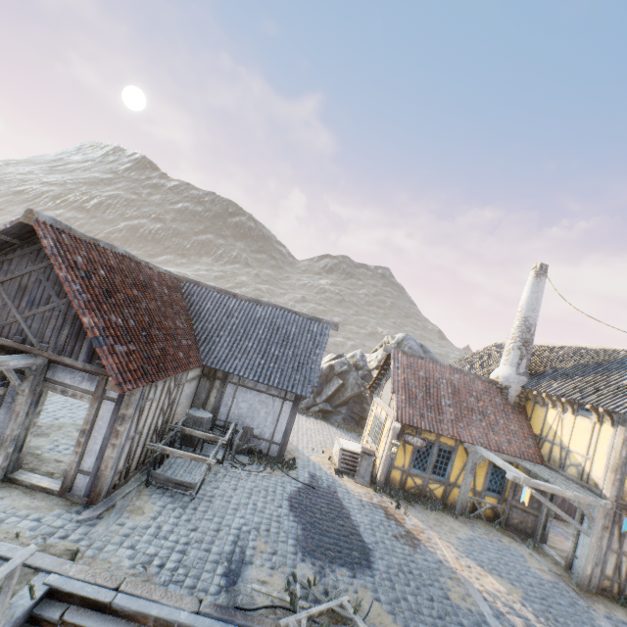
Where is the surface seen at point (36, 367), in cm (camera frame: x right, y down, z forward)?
(-627, 123, 710)

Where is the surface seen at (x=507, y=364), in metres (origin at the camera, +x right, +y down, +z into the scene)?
(9.63, 2.55, 15.52)

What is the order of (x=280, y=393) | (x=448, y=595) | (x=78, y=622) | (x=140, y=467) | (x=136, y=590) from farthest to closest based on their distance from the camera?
(x=280, y=393)
(x=140, y=467)
(x=448, y=595)
(x=136, y=590)
(x=78, y=622)

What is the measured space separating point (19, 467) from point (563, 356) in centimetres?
2167

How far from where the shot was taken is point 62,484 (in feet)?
23.7

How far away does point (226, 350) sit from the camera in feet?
41.2

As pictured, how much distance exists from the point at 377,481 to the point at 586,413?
8.46 metres

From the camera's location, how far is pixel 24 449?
7.41 m

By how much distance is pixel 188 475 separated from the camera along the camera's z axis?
946cm

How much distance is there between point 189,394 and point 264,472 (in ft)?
13.1

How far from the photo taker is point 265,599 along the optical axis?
6230 mm

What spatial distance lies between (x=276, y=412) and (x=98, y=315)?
7.76 metres

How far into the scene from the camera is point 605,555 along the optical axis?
1022 cm

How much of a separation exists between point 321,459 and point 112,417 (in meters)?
9.50

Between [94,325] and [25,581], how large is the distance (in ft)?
14.5

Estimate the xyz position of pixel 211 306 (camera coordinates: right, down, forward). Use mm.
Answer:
(-4529, -325, 13867)

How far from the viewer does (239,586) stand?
6.34 m

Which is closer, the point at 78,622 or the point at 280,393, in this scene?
the point at 78,622

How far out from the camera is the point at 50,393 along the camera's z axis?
12414 millimetres

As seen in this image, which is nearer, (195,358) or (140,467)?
(140,467)

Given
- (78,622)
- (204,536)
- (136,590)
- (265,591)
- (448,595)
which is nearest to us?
(78,622)

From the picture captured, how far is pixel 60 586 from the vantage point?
5.25 meters

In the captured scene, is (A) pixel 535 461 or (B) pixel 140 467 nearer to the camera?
(B) pixel 140 467
